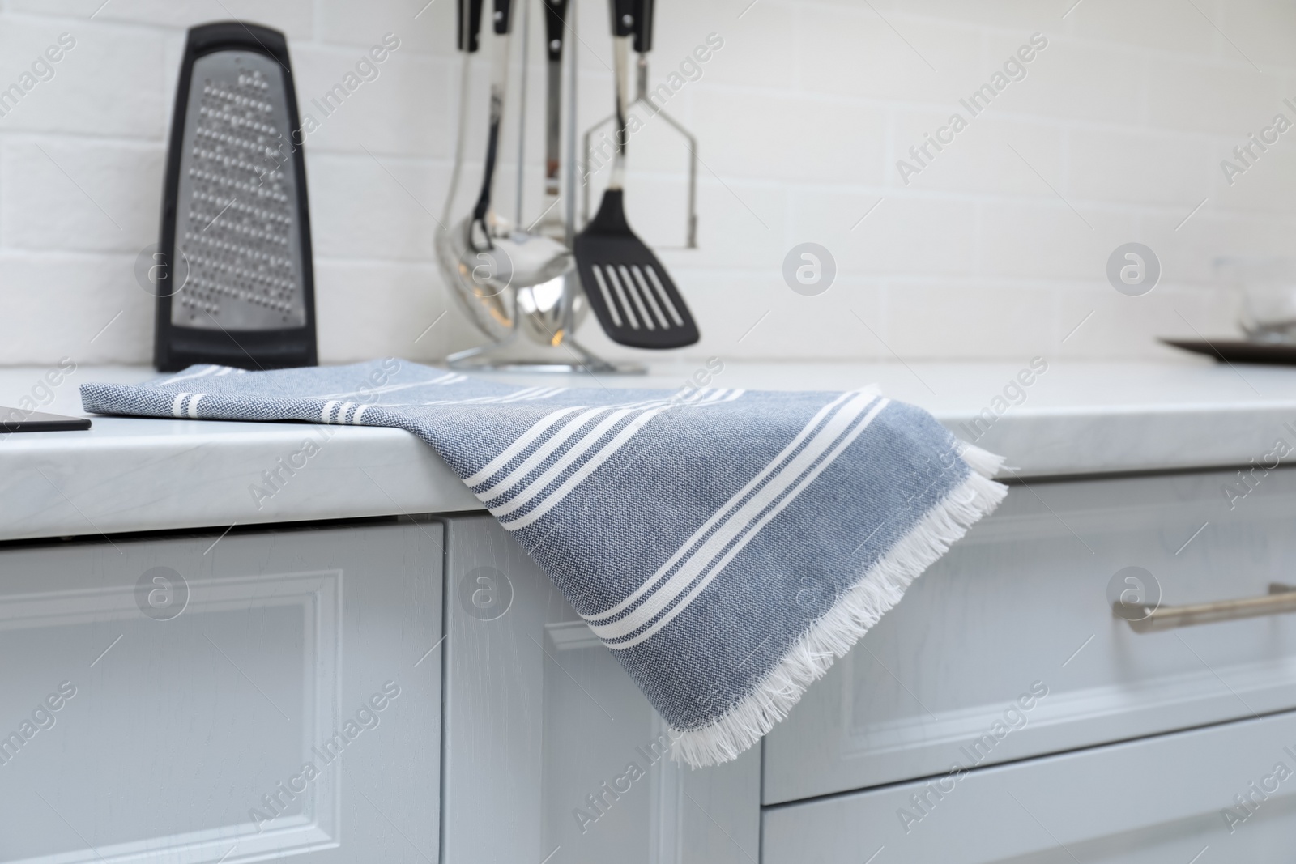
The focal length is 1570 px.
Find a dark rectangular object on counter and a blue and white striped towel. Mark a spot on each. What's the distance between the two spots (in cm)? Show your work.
Dark rectangular object on counter: at (235, 210), depth ≈ 110.6 cm
Blue and white striped towel: at (665, 514), depth ≈ 76.9 cm
Offset in the image plane ≈ 35.8 cm
Depth offset = 110.6 − 76.9 = 33.7 cm
Distance = √(offset in the image plane² + depth offset²) = √(35.8² + 33.7²) = 49.2 cm
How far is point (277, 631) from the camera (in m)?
0.750
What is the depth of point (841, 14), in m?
1.503
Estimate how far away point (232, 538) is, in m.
0.742
